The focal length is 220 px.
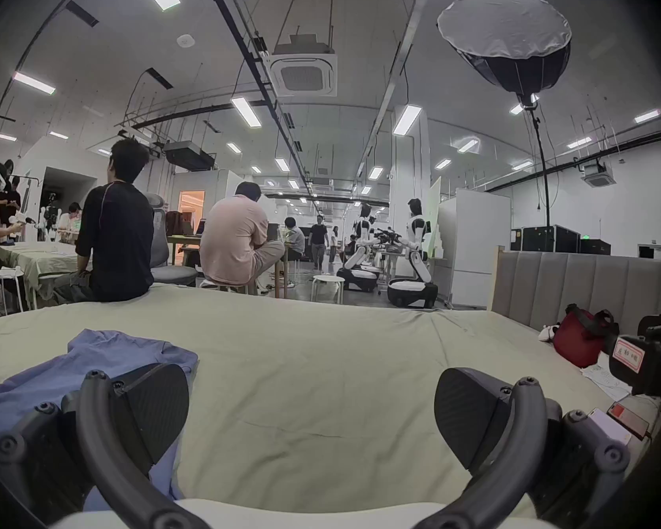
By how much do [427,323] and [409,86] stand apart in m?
5.75

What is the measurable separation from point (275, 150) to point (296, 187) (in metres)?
1.48

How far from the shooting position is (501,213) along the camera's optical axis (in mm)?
2746

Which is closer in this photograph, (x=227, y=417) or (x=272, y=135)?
(x=227, y=417)

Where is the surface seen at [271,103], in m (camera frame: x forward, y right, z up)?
(3.643, -1.132, 3.235)

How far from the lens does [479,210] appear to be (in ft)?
9.23

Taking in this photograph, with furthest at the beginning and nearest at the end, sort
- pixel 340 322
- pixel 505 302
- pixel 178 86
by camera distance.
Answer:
pixel 178 86 > pixel 505 302 > pixel 340 322

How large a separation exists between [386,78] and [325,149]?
3612 mm

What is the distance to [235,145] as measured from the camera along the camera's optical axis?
6.39 metres

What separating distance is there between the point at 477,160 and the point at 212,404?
27.871 ft

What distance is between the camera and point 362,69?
368.1cm

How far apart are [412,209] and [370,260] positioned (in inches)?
61.68

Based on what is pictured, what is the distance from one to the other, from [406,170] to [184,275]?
18.850 ft

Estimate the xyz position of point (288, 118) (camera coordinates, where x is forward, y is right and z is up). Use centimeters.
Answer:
(581.8, -119.4, 444.4)

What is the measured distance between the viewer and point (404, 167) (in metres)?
5.53

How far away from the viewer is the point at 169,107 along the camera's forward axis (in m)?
4.05

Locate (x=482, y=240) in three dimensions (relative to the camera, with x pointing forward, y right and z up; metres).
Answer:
(2.849, 2.241, 0.343)

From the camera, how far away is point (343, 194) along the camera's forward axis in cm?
748.9

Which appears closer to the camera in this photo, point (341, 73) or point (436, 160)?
point (341, 73)

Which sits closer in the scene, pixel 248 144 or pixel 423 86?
pixel 423 86

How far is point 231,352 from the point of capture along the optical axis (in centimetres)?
48.4

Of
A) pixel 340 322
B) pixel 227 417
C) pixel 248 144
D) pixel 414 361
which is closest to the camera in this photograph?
pixel 227 417

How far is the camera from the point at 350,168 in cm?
733.1
